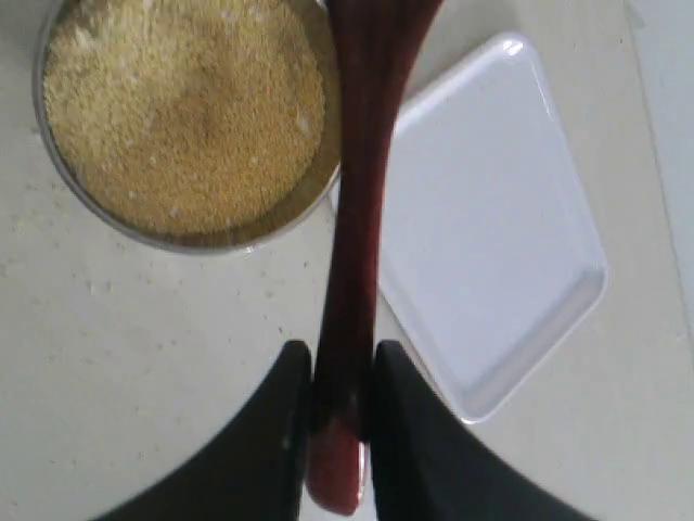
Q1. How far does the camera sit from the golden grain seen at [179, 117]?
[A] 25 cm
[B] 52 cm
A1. [A]

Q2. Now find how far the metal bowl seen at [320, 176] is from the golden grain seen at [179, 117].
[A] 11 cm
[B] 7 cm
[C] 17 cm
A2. [B]

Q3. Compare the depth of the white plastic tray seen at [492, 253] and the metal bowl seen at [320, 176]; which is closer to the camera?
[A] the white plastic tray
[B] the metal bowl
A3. [B]

